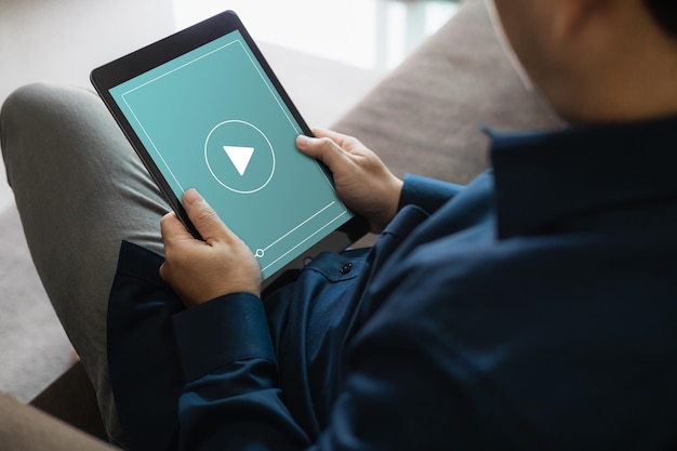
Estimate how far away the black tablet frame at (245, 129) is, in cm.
84.1
